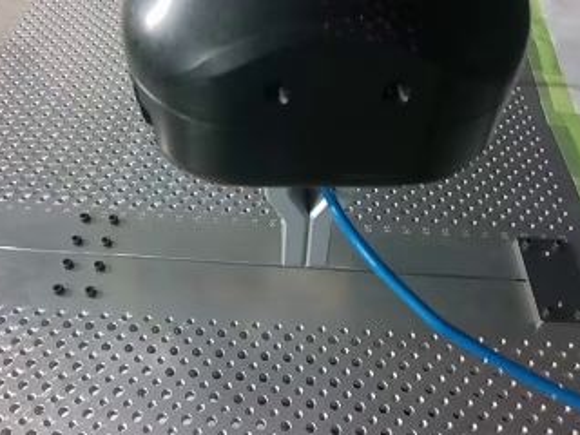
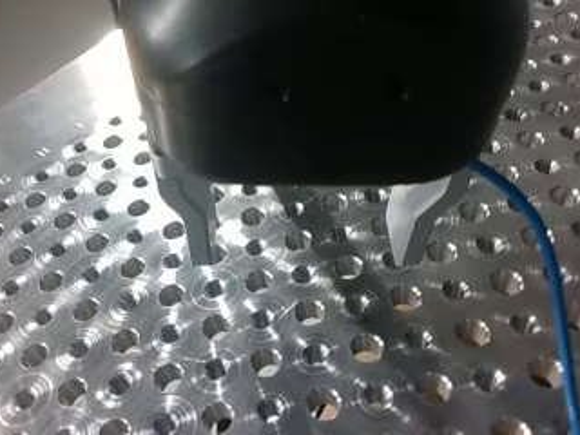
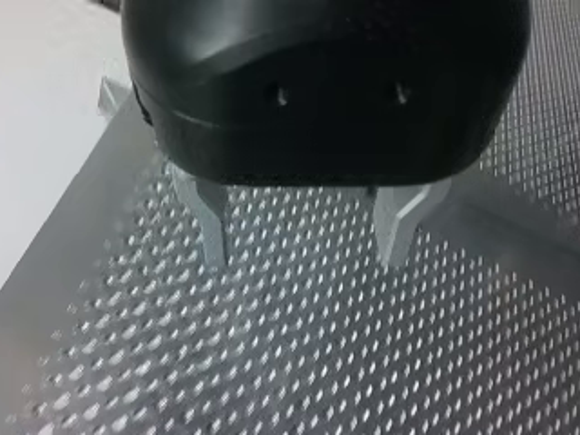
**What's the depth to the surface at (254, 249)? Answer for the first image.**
55.4 centimetres

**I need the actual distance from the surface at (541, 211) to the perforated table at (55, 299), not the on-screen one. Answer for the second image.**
15.9 centimetres

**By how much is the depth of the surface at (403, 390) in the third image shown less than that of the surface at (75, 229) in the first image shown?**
10.8 centimetres

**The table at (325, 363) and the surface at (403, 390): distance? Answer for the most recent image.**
7.0 centimetres

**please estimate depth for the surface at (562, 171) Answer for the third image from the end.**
65.2 centimetres

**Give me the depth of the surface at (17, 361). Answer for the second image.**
16.5 centimetres

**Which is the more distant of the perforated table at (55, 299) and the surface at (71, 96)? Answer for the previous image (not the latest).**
the surface at (71, 96)

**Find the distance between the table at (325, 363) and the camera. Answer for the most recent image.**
43.6 centimetres

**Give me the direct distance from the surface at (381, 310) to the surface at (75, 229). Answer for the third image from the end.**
31.8 centimetres

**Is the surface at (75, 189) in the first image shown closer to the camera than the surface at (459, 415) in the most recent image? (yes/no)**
no

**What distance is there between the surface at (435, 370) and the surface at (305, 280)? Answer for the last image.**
13.4 centimetres

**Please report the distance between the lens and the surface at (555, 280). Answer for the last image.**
59.7 centimetres

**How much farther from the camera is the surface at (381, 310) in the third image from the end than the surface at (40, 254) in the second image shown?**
32.2 centimetres

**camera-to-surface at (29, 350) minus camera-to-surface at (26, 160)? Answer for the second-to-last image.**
-6.4 centimetres

